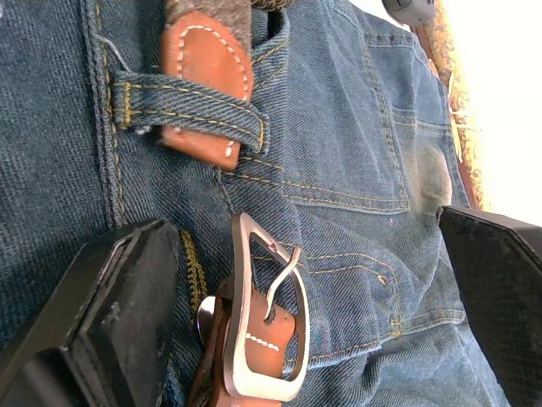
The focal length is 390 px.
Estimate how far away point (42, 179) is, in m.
0.085
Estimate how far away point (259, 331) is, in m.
0.098
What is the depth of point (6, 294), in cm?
7.6
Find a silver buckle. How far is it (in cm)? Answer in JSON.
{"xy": [244, 382], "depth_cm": 8.6}
